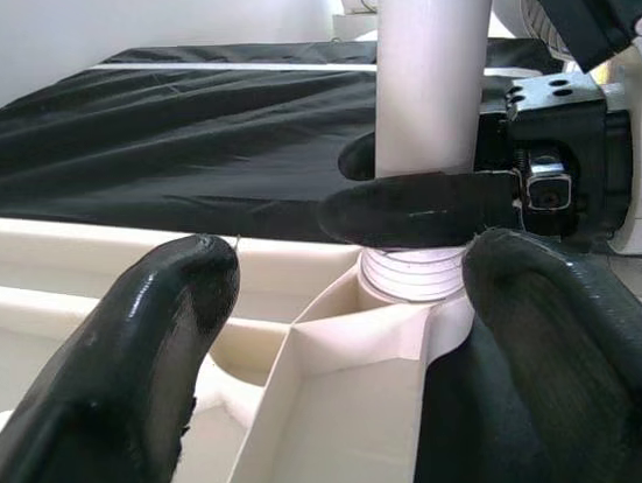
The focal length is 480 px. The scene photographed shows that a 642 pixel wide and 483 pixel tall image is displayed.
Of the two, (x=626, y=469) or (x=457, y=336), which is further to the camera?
(x=457, y=336)

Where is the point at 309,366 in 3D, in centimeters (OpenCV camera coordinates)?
(-0.4, 4.6, 17.4)

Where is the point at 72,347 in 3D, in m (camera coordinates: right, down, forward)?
(-0.033, 0.014, 0.061)

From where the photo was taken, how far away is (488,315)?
9.5 centimetres

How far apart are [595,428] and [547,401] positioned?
0.011m

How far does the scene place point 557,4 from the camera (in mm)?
112

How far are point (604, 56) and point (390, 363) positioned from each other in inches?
4.58

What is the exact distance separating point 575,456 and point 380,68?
116 mm

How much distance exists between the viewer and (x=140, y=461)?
6.1 centimetres

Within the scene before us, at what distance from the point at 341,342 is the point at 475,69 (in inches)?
3.94

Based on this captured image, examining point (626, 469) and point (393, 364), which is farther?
point (393, 364)

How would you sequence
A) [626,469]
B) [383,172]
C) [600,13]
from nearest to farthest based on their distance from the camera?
[626,469], [600,13], [383,172]

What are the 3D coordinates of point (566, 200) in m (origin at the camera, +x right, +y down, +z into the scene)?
(0.071, -0.012, 0.136)

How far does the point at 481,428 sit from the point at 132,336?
15.7 cm

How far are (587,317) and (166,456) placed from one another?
61 mm

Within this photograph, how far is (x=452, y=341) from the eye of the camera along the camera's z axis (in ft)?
0.628

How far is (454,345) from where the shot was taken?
0.196 m

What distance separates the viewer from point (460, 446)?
174mm

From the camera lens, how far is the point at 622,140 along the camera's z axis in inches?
5.24

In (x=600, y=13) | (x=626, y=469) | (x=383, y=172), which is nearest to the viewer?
(x=626, y=469)

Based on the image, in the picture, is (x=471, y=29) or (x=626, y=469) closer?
(x=626, y=469)

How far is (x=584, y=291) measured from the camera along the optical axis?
6.7 cm

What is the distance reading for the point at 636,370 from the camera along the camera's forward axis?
0.058 m
